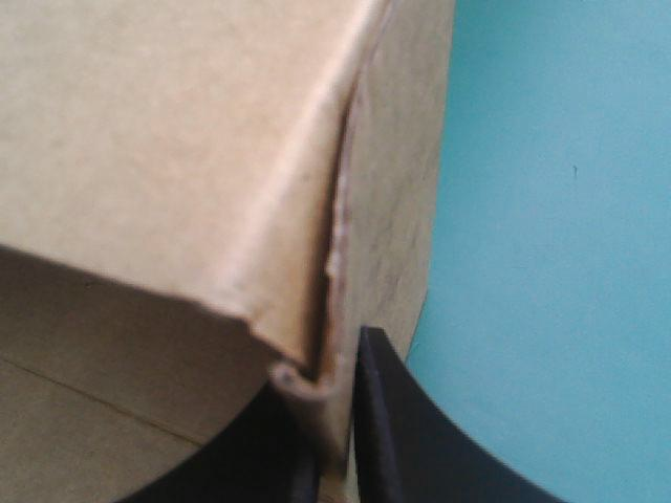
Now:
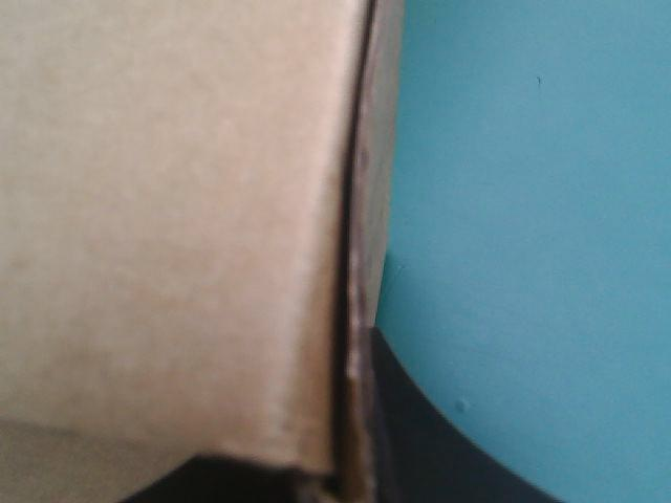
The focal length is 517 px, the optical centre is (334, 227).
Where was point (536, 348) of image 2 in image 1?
[571, 453]
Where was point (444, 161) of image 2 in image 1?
[481, 236]
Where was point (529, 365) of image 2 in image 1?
[563, 472]
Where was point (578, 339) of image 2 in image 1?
[619, 448]
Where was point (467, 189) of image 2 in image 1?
[504, 267]
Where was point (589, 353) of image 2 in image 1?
[632, 466]
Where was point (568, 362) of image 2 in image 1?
[607, 473]
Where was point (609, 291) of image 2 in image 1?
[656, 398]
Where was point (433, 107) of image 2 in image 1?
[474, 180]
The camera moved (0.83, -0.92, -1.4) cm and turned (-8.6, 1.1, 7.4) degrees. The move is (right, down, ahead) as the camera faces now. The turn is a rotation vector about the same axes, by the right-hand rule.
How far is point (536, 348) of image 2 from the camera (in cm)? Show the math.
In image 1: (571, 453)
Lens distortion: small
Corrected for the turn = (571, 453) rotated by (8.6, -1.1, -7.4) degrees = (569, 335)
Disparity in x = 569 - 536 = 33 px
Pixels from centre = 569 - 334 = 235 px
Depth = (focal length * move right - pixels from centre * move ahead) / disparity = (517 * 0.83 - 235 * (-1.4)) / 33 = (429.11 - (-329)) / 33 = 758.11 / 33 = 23.0 cm
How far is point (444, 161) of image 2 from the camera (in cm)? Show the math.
In image 1: (481, 236)
Lens distortion: small
Corrected for the turn = (481, 236) rotated by (8.6, -1.1, -7.4) degrees = (467, 140)
Disparity in x = 467 - 444 = 23 px
Pixels from centre = 467 - 334 = 133 px
Depth = (focal length * move right - pixels from centre * move ahead) / disparity = (517 * 0.83 - 133 * (-1.4)) / 23 = (429.11 - (-186.2)) / 23 = 615.31 / 23 = 26.8 cm
